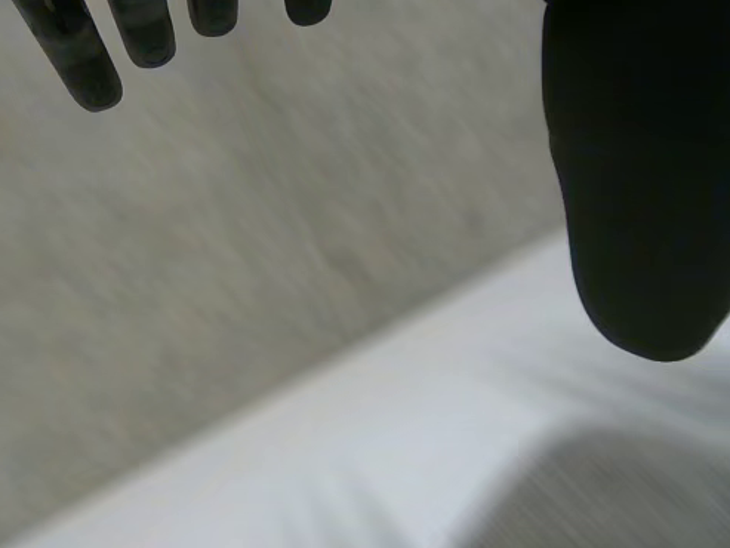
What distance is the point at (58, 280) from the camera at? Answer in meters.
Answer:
0.612 m
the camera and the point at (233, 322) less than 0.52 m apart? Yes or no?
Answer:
No
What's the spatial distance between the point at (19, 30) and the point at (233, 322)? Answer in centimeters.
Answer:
38.6 cm
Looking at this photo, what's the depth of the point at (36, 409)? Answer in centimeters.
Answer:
62.3 cm
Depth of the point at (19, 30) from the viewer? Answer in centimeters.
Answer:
56.2 cm
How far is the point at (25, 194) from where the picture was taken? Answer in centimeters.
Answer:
58.8 cm
